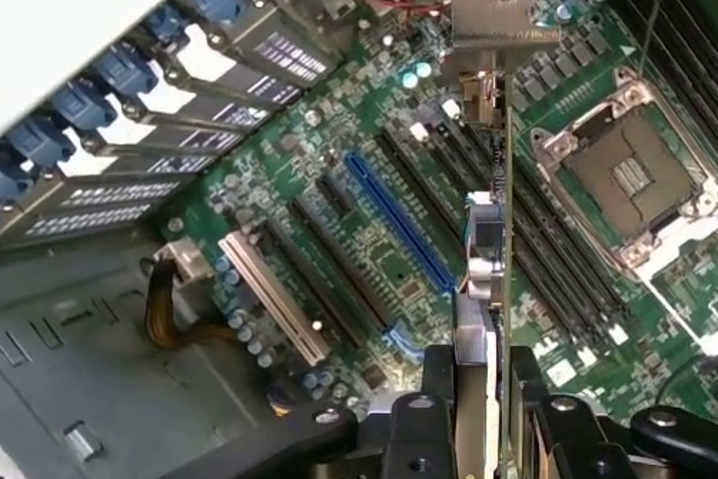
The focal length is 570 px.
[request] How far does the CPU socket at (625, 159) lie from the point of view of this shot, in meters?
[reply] About 0.302 m.
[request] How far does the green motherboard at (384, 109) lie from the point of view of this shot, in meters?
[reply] About 0.309 m.
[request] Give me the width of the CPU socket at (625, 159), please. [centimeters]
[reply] 7.7 cm
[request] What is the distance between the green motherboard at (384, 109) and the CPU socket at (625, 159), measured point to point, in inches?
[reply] I get 5.3 in.
